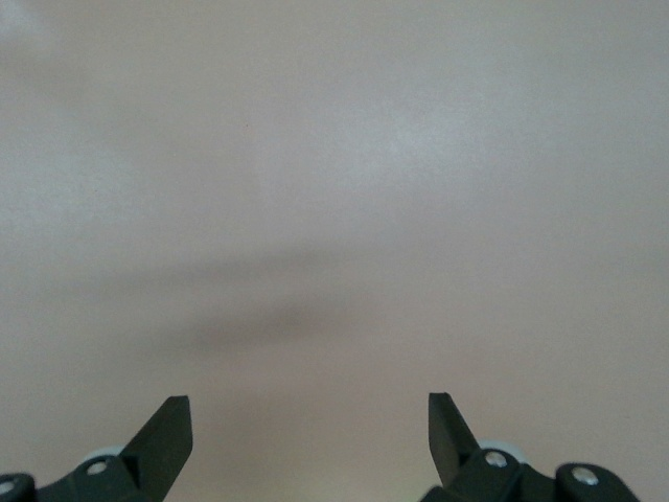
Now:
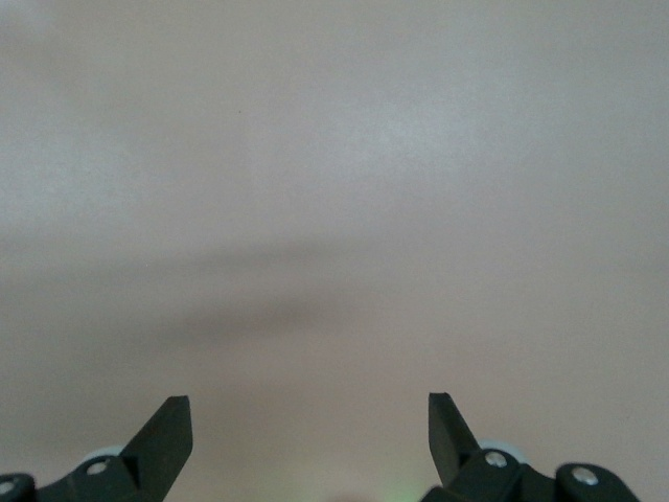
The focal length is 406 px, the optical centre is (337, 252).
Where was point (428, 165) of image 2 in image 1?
[438, 175]
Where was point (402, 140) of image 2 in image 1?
[412, 150]
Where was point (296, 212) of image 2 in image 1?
[306, 225]
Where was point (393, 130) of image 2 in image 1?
[402, 140]
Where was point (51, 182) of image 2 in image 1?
[58, 201]
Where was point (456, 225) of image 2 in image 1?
[468, 234]
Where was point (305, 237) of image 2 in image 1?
[316, 250]
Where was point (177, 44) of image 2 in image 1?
[183, 60]
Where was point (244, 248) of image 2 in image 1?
[253, 262]
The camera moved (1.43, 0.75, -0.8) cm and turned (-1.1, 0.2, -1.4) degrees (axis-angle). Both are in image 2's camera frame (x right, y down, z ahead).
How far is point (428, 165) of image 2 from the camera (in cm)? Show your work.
Same point in image 1: (438, 175)
Lens distortion: small
Without the rotation = (438, 175) rotated by (1.1, -0.2, 1.4) degrees = (439, 169)
Parallax in x = 439 - 428 = 11 px
Pixels from centre = 439 - 337 = 102 px
Depth = (focal length * move right - pixels from centre * move ahead) / parallax = (406 * 1.43 - 102 * (-0.8)) / 11 = (580.58 - (-81.6)) / 11 = 662.18 / 11 = 60.2 cm
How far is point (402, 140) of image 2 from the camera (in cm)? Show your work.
Same point in image 1: (412, 150)
Lens distortion: small
Without the rotation = (412, 150) rotated by (1.1, -0.2, 1.4) degrees = (413, 144)
Parallax in x = 413 - 402 = 11 px
Pixels from centre = 413 - 337 = 76 px
Depth = (focal length * move right - pixels from centre * move ahead) / parallax = (406 * 1.43 - 76 * (-0.8)) / 11 = (580.58 - (-60.8)) / 11 = 641.38 / 11 = 58.3 cm
